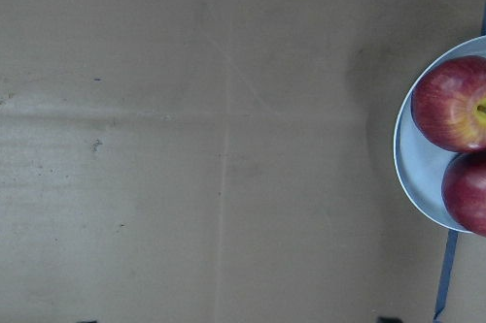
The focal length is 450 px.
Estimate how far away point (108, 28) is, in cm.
40.1
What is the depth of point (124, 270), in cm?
45.3
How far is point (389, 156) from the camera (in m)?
0.43
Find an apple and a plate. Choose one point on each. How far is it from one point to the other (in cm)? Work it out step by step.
Apple: at (462, 99), depth ≈ 35.1 cm
Plate: at (420, 162), depth ≈ 42.5 cm
Difference in the image plane ≈ 4.8 cm
Depth difference = 42.5 - 35.1 = 7.4 cm
Distance = sqrt(difference in the image plane^2 + depth difference^2) = sqrt(4.8^2 + 7.4^2) = 8.8 cm
